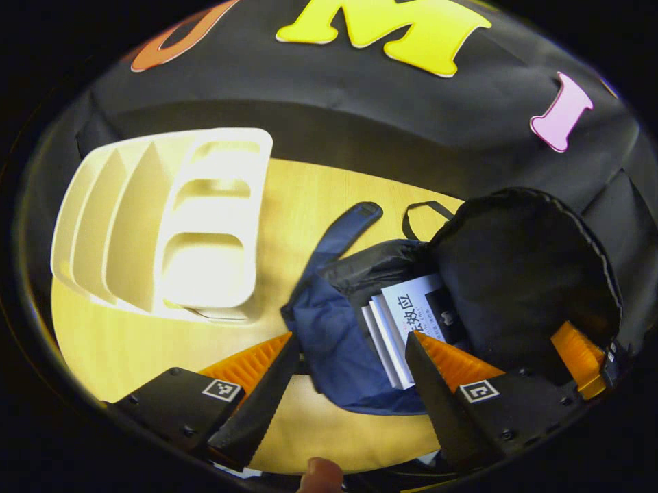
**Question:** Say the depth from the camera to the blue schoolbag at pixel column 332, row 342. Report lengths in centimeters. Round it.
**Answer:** It's about 25 cm away.

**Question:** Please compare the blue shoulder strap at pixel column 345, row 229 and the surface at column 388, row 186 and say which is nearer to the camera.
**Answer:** The blue shoulder strap at pixel column 345, row 229 sits closer.

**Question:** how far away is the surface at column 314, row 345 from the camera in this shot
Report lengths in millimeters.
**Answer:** 250 mm from the camera.

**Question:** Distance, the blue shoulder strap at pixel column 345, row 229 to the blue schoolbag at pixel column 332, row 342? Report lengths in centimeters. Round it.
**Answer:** I get 22 cm.

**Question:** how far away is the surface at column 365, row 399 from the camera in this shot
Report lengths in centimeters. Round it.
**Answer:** 22 cm from the camera.

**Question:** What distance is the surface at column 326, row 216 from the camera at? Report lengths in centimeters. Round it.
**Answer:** Somewhere near 41 cm.

